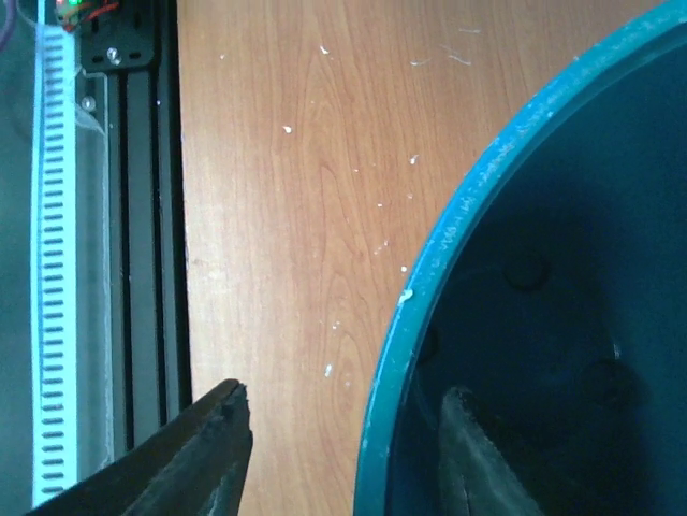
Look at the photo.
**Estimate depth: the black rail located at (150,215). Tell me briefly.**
Estimated at 14.6 inches.

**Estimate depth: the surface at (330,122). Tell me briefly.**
Estimated at 14.7 inches.

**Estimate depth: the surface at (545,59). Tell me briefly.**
Estimated at 14.6 inches.

